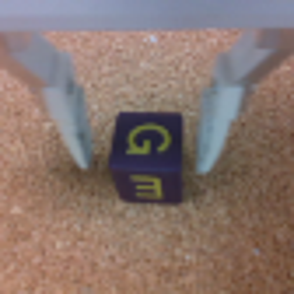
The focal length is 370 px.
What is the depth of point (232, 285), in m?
0.17
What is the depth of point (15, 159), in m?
0.22
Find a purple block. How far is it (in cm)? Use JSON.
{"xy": [145, 162], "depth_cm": 16.5}
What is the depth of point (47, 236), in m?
0.19
